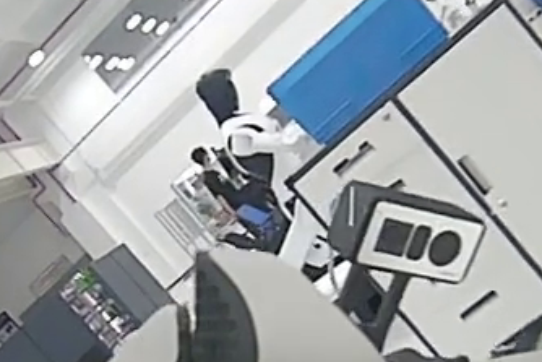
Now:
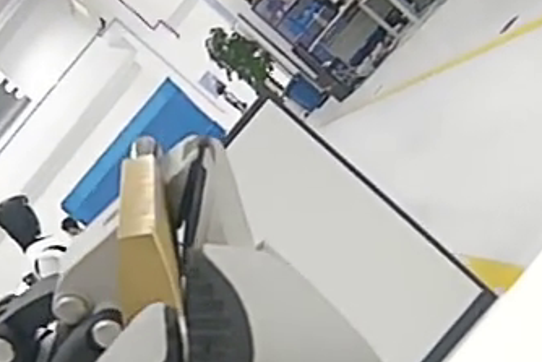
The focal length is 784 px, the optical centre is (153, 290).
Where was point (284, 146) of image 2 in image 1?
[504, 53]
